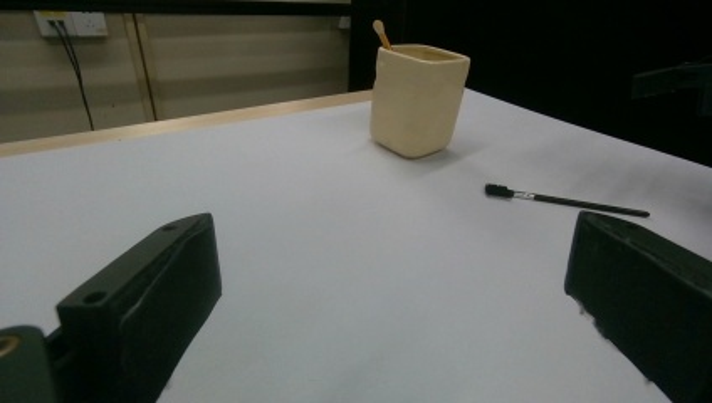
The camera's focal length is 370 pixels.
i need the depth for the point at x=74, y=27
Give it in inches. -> Approximately 44.2 inches.
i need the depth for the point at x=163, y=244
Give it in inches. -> Approximately 2.6 inches.
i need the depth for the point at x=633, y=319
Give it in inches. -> Approximately 3.0 inches.
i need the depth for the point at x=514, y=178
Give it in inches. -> Approximately 16.0 inches.
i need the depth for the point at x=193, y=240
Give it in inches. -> Approximately 2.8 inches.
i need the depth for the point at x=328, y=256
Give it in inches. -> Approximately 10.6 inches.
